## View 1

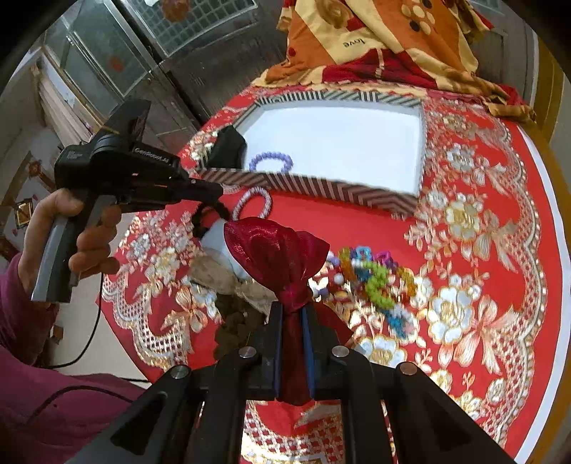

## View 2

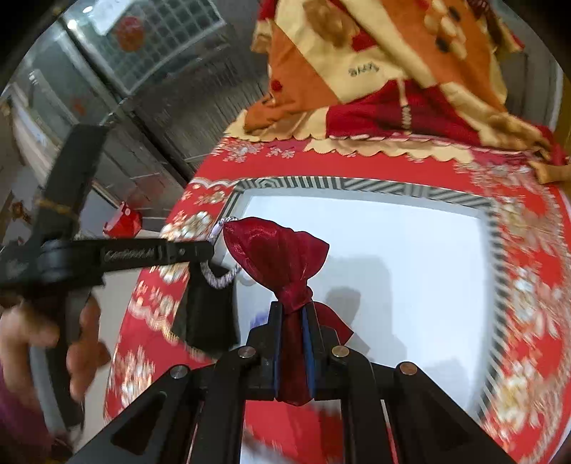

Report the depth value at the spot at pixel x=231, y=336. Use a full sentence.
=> Seen from the camera, the spot at pixel x=231, y=336 lies at a depth of 8.5 in.
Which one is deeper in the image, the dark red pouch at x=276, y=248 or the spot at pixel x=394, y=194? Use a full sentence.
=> Given the spot at pixel x=394, y=194 and the dark red pouch at x=276, y=248, the farther one from the lens is the spot at pixel x=394, y=194.
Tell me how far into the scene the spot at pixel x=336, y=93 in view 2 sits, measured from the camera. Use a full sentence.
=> The z-distance from the camera to the spot at pixel x=336, y=93 in view 2 is 12.9 in.
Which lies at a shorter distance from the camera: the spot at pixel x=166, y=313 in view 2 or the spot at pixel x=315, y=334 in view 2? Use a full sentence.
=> Of the spot at pixel x=315, y=334 in view 2 and the spot at pixel x=166, y=313 in view 2, the one nearer the lens is the spot at pixel x=315, y=334 in view 2.
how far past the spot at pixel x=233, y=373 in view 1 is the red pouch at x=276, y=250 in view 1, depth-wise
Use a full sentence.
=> The front-to-back separation from the spot at pixel x=233, y=373 in view 1 back to the red pouch at x=276, y=250 in view 1 is 2.4 in.
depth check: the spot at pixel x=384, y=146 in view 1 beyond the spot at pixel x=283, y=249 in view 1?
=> yes
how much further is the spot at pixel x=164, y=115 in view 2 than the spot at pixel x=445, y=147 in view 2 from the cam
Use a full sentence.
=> Along the optical axis, the spot at pixel x=164, y=115 in view 2 is offset behind the spot at pixel x=445, y=147 in view 2 by 19.2 in.
